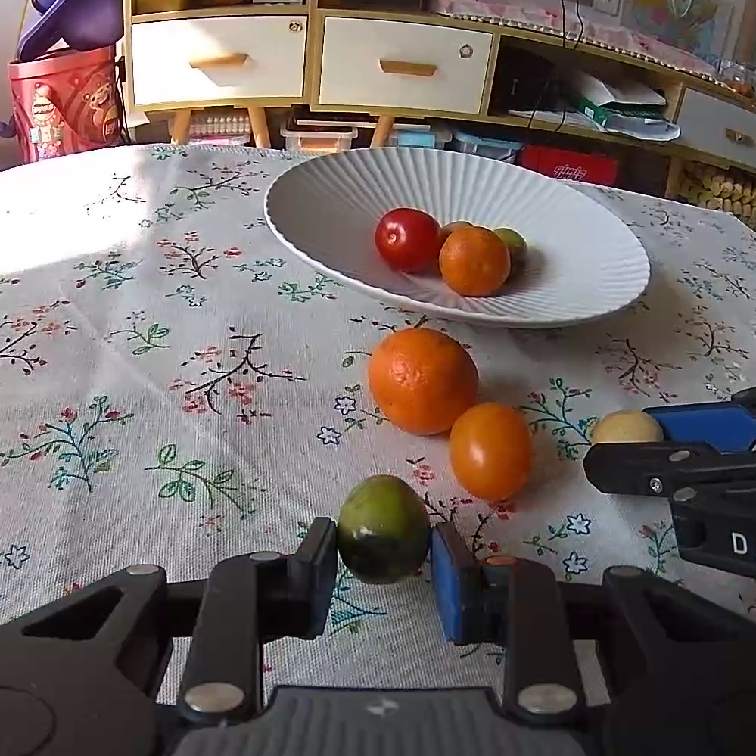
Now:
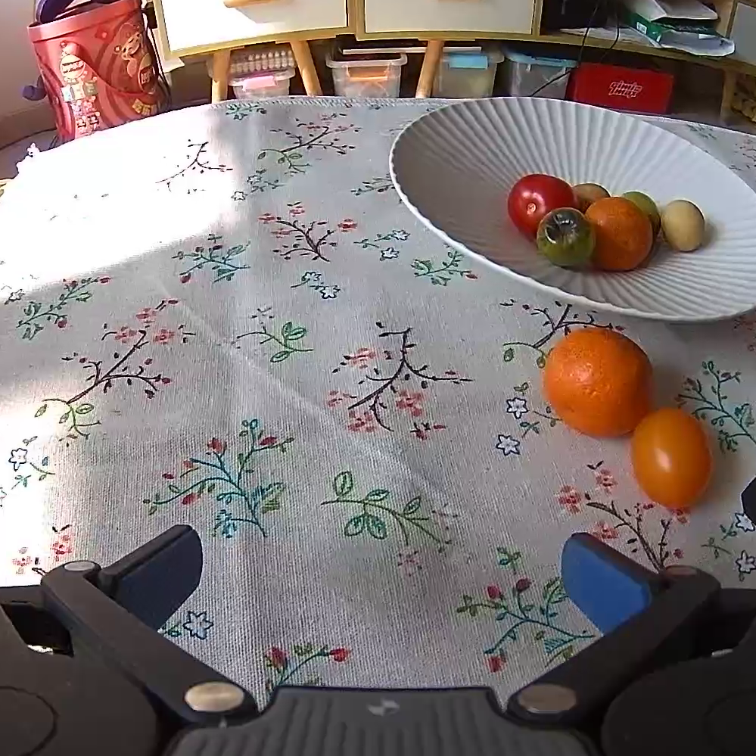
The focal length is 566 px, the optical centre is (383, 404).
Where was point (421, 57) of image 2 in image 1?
[371, 133]
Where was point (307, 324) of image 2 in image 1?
[171, 326]
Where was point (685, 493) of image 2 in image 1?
[501, 487]
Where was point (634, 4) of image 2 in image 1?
[583, 89]
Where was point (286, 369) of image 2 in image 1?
[143, 360]
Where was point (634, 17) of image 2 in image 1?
[583, 102]
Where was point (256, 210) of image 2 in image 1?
[157, 236]
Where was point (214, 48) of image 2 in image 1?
[176, 106]
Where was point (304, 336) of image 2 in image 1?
[166, 335]
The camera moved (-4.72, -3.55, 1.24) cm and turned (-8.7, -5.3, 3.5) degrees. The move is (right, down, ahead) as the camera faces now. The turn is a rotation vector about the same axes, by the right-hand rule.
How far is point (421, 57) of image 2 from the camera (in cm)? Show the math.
Match in image 1: (371, 133)
Lens distortion: too large to triangulate
Estimated depth ≈ 106.3 cm
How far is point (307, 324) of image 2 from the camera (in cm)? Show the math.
Match in image 1: (171, 326)
Lens distortion: too large to triangulate
Estimated depth ≈ 24.0 cm
